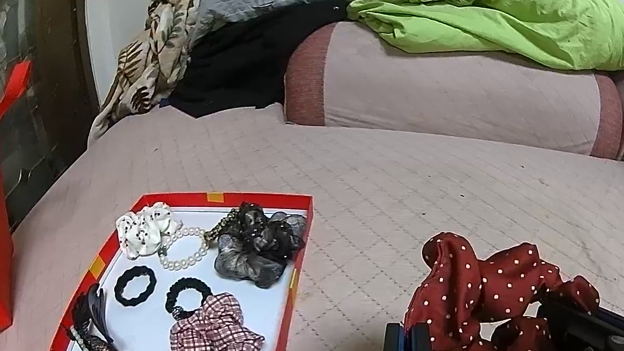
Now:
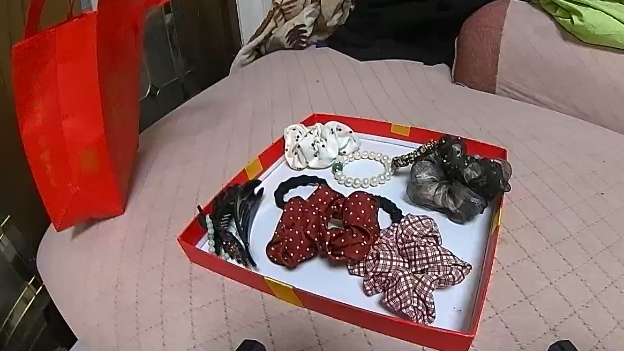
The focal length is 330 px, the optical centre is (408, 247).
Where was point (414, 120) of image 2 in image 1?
[235, 179]
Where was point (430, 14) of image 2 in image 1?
[256, 55]
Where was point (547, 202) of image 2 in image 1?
[359, 240]
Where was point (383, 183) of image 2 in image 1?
[199, 260]
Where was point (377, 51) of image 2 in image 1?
[211, 103]
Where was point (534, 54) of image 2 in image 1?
[358, 77]
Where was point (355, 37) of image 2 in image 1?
[191, 92]
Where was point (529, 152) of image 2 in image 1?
[345, 186]
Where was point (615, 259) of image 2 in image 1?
hidden
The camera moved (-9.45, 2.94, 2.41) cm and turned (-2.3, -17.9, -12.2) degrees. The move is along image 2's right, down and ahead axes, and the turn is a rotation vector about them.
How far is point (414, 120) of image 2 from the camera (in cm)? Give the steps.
In image 1: (235, 179)
Lens distortion: too large to triangulate
Estimated depth: about 47.3 cm
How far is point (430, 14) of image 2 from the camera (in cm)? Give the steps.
In image 1: (256, 55)
Lens distortion: too large to triangulate
Estimated depth: about 59.7 cm
